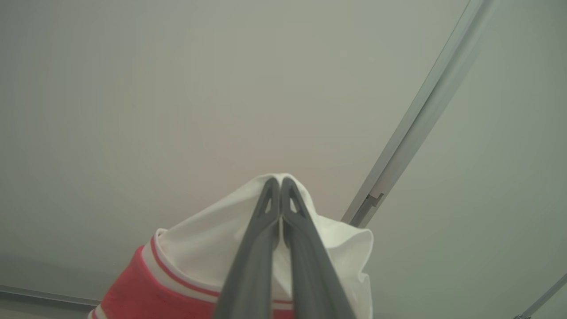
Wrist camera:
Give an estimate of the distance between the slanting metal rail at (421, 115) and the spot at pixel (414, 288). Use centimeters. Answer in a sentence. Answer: Taking depth into account, the slanting metal rail at (421, 115) and the spot at pixel (414, 288) are 51.3 cm apart.
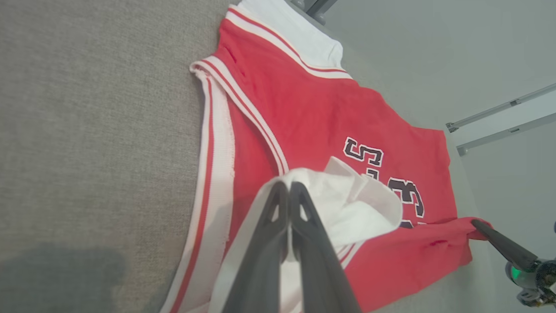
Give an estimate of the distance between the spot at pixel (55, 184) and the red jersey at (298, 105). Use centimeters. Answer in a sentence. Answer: Taking depth into account, the spot at pixel (55, 184) and the red jersey at (298, 105) are 17.4 cm apart.
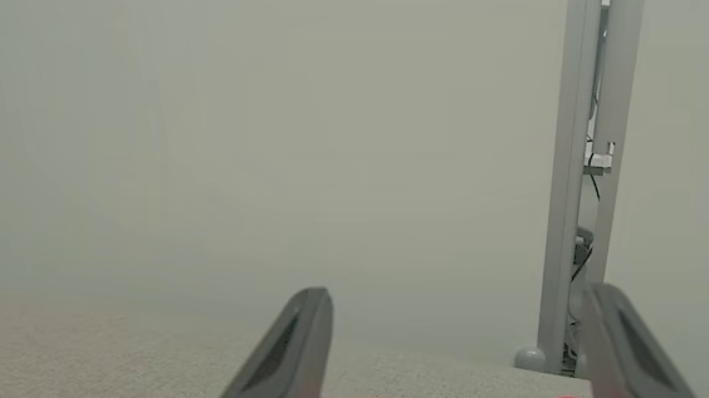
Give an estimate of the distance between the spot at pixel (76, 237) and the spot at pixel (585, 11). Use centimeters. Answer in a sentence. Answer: Taking depth into account, the spot at pixel (76, 237) and the spot at pixel (585, 11) are 72.2 cm apart.
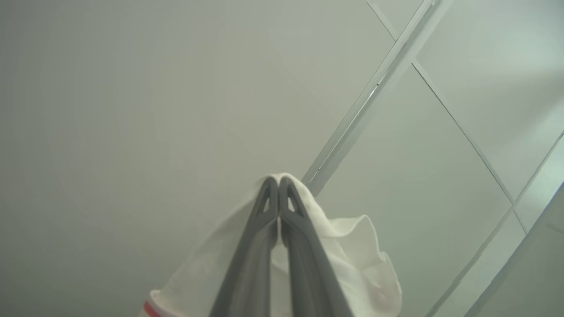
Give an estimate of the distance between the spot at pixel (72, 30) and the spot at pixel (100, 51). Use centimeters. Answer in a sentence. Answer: Taking depth into account, the spot at pixel (72, 30) and the spot at pixel (100, 51) are 4.8 cm apart.
